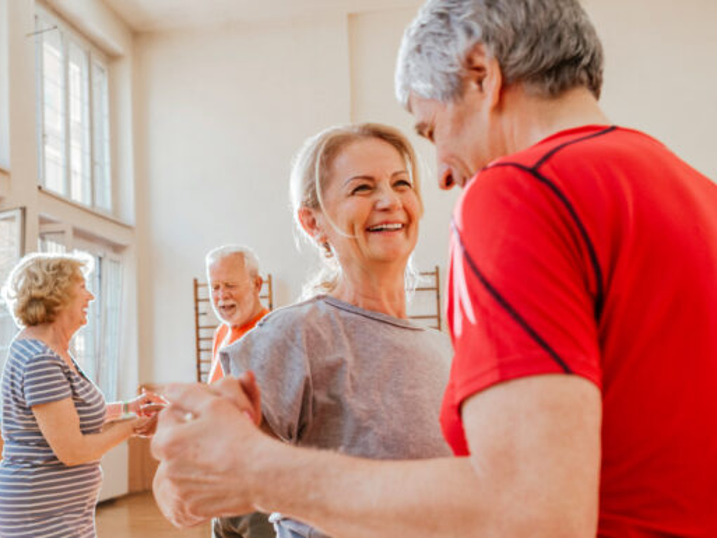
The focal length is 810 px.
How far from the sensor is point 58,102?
8107 mm

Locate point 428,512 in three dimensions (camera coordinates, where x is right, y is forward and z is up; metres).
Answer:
(0.06, 0.68, -0.20)

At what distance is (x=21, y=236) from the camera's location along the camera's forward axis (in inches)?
253

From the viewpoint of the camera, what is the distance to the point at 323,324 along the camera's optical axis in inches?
53.1

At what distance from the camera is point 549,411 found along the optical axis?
25.2 inches

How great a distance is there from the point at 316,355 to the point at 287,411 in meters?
0.11

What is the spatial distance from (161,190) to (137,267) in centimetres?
94

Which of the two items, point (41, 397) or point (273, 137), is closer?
point (41, 397)

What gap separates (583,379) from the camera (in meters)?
0.65

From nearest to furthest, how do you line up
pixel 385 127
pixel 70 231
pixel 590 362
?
1. pixel 590 362
2. pixel 385 127
3. pixel 70 231

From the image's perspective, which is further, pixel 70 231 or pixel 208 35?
pixel 208 35

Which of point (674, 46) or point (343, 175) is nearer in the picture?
point (343, 175)

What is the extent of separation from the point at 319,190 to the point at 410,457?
544 millimetres

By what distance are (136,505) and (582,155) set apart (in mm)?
7682

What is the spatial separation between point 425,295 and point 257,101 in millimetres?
2949

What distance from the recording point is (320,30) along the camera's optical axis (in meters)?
9.26

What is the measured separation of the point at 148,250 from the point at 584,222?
9.02 meters

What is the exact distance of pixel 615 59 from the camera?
29.2 ft

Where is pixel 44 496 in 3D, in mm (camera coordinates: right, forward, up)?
(-970, 2504, -703)

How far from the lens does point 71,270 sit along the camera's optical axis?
294cm

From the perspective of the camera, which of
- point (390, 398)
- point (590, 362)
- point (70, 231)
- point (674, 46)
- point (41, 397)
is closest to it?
point (590, 362)

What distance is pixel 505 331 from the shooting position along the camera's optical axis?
2.17ft

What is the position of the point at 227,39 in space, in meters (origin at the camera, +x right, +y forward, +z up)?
(-1.53, 9.44, 2.66)
